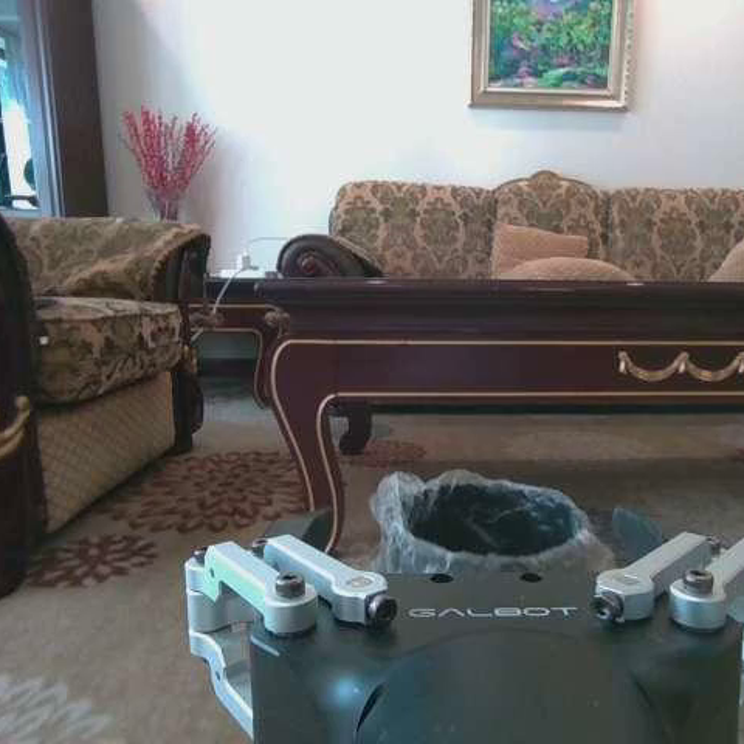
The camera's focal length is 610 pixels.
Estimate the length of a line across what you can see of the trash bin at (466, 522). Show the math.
Actual size ~ 22.5 cm
Opposite edges: (379, 524), (588, 520)
Apparent size = sqrt((588 - 379)**2 + (524 - 520)**2) = 209 px
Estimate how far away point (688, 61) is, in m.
3.042
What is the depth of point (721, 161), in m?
3.121
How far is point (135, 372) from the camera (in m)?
1.325
